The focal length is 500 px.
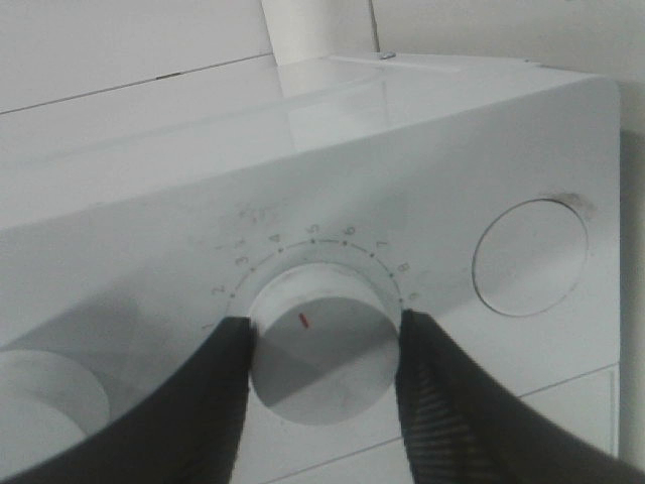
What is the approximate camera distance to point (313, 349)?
117 millimetres

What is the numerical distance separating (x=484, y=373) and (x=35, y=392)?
9.2cm

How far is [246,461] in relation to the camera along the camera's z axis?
0.476 feet

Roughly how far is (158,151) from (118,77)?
763 mm

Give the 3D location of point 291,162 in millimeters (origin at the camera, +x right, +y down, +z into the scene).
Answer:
(-7, -14, 120)

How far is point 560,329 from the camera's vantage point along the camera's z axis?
6.02 inches

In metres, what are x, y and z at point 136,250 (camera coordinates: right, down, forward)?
(-0.044, 0.007, 0.118)

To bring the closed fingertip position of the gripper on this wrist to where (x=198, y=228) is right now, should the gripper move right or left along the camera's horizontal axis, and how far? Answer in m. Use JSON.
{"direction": "left", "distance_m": 0.030}

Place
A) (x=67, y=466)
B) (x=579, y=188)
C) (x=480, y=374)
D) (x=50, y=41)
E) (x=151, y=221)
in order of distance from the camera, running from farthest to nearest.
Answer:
(x=50, y=41)
(x=579, y=188)
(x=151, y=221)
(x=480, y=374)
(x=67, y=466)

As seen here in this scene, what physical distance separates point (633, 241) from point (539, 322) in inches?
1.89

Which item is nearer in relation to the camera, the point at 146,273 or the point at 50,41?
the point at 146,273

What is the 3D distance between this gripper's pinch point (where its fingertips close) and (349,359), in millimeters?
6

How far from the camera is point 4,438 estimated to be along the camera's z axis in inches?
4.28

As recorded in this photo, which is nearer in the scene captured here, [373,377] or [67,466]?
[67,466]

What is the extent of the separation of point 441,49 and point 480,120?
0.16 metres

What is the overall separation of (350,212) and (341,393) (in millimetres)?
44

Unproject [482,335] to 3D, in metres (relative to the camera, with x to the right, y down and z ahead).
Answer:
(0.047, 0.033, 0.147)

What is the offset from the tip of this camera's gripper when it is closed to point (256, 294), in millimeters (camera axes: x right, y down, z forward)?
(-17, -13, 8)

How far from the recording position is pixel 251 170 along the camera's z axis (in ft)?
0.39

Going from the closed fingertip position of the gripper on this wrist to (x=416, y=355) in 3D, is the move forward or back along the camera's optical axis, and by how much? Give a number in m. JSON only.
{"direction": "back", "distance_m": 0.020}

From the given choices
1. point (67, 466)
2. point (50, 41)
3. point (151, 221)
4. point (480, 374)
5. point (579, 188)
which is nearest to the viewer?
point (67, 466)

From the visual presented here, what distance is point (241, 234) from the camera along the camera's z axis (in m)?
0.12

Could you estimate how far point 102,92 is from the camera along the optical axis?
2.739 ft

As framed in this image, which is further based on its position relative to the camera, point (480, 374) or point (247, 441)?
point (247, 441)

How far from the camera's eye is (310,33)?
58.3 cm

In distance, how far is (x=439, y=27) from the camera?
0.27 m

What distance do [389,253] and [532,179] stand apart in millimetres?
43
